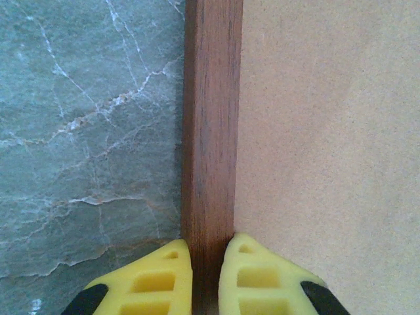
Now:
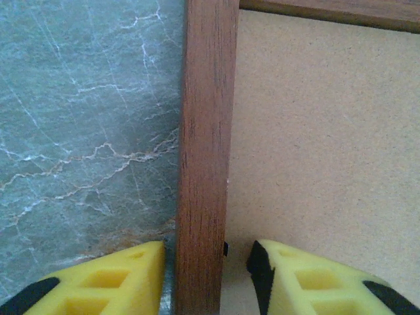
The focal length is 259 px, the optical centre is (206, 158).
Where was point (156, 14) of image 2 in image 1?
out of view
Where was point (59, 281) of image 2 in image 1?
on the gripper
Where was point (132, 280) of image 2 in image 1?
on the gripper
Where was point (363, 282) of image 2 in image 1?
on the gripper
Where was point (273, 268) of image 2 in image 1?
on the gripper
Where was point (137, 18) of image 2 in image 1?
out of view
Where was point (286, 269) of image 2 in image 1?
on the gripper
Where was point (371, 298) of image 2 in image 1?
on the gripper
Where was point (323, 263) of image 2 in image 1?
on the gripper
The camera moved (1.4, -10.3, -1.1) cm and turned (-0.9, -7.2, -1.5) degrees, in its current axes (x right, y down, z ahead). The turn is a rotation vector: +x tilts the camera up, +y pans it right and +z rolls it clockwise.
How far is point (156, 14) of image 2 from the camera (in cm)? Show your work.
In image 1: out of view, so can't triangulate
Estimated depth ~ 8.5 cm
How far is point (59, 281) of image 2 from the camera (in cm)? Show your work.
In image 1: it moves with the camera, so can't triangulate
Estimated depth ~ 6.5 cm
